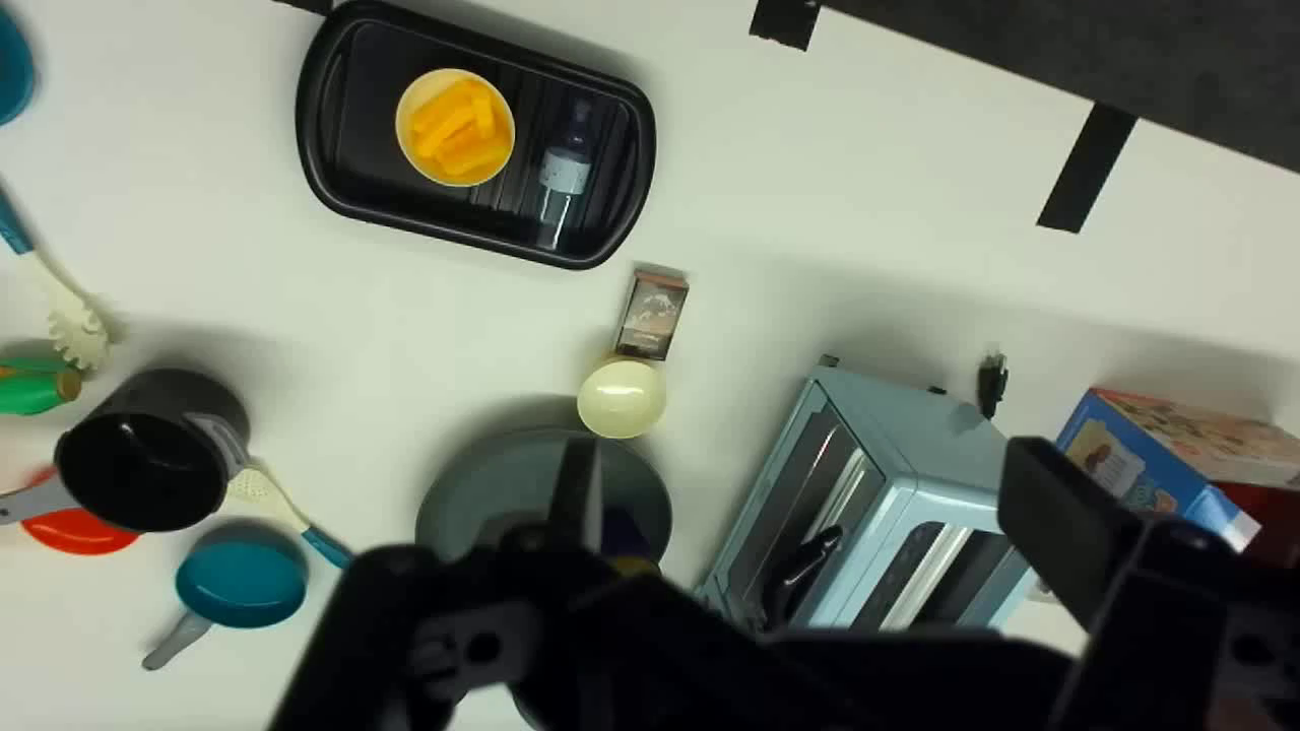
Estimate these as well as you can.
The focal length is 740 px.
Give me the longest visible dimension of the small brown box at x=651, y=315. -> ~86 millimetres.
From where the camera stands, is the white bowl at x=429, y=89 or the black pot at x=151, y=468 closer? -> The white bowl.
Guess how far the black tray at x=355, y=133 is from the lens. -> ~551 millimetres.
